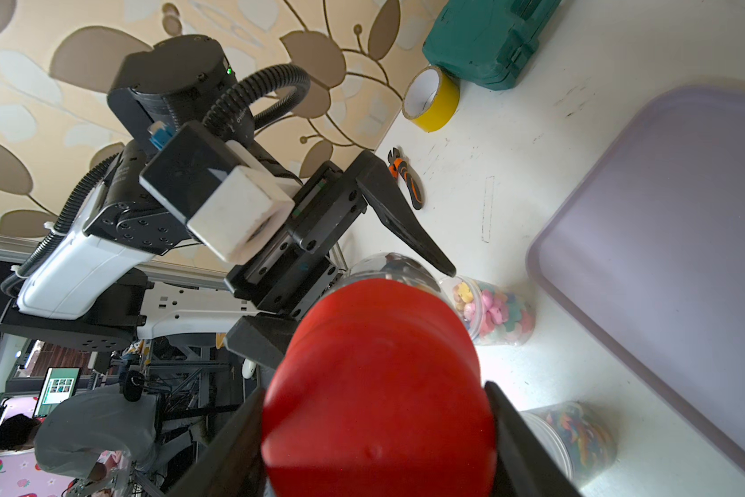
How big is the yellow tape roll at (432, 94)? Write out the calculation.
Physical span ≈ 9.6 cm
Edge pixels: (409, 84), (453, 114)
Apparent span = √((453 - 409)² + (114 - 84)²) = 53 px
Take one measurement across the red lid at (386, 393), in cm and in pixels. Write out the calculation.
Physical span ≈ 6.0 cm
Edge pixels: (267, 393), (484, 393)
Apparent span = 484 - 267 = 217 px
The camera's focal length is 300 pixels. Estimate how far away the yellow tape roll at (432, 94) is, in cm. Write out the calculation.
Distance from the camera = focal length · physical span / apparent span = 300 · 9.6 / 53 = 54.3 cm
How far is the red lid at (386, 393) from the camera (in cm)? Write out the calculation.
Distance from the camera = focal length · physical span / apparent span = 300 · 6.0 / 217 = 8.3 cm
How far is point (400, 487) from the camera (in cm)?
7.6
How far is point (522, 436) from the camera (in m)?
0.073
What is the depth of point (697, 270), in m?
0.246
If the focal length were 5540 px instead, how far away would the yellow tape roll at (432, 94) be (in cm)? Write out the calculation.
Distance from the camera = focal length · physical span / apparent span = 5540 · 9.6 / 53 = 1003.5 cm
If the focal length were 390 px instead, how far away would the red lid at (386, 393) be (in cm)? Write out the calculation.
Distance from the camera = focal length · physical span / apparent span = 390 · 6.0 / 217 = 10.8 cm
